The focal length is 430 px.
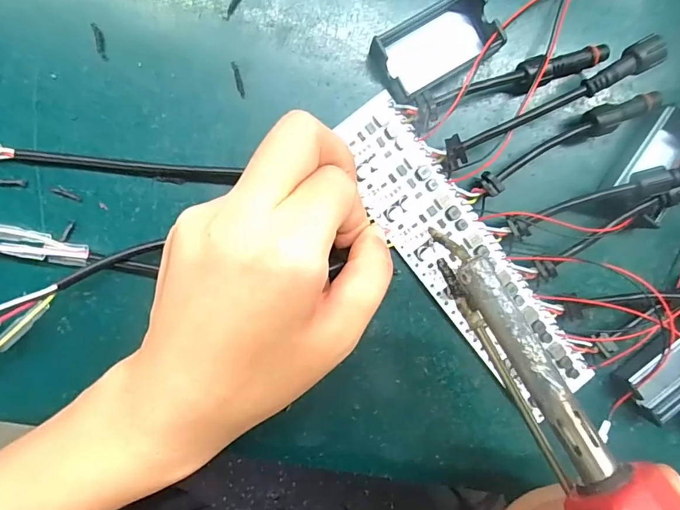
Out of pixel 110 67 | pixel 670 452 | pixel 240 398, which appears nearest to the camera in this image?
pixel 240 398

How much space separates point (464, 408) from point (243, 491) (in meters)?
0.17

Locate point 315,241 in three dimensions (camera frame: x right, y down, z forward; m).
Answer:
(-0.008, -0.005, 0.145)

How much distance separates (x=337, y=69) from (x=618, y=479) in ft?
0.63

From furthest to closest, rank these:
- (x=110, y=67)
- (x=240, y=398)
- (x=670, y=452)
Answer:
(x=670, y=452) > (x=110, y=67) > (x=240, y=398)

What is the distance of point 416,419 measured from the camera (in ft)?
0.71

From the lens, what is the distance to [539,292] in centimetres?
20.9

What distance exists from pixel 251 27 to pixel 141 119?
0.06m

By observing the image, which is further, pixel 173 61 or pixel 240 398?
pixel 173 61

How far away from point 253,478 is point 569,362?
0.21 meters

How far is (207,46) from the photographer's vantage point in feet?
0.64

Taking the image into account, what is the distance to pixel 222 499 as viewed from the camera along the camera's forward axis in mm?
283

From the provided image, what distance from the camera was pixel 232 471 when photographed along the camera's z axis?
0.29 metres

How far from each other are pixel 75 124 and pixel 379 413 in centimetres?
19.1

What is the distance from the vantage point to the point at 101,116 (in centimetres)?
19.8

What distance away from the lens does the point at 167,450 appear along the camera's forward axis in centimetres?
15.3

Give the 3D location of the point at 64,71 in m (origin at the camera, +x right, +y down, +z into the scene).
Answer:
(-0.117, -0.078, 0.195)

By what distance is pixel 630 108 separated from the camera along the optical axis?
0.19m

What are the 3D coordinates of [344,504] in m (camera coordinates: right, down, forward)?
(0.004, 0.170, 0.297)

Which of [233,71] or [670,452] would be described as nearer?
[233,71]

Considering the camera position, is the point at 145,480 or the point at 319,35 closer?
the point at 145,480

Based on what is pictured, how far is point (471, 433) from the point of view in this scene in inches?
8.52

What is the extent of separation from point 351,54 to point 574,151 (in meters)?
0.12
